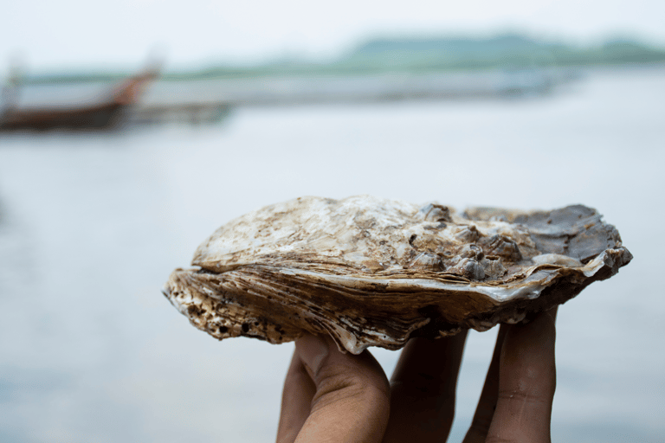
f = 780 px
[request] In this picture, how far from the camera is the large oyster shell at (389, 268) in m?
[reply] 0.213 m
[request] Measure longest side of the large oyster shell at (389, 268). (in m)
[reply] 0.133 m
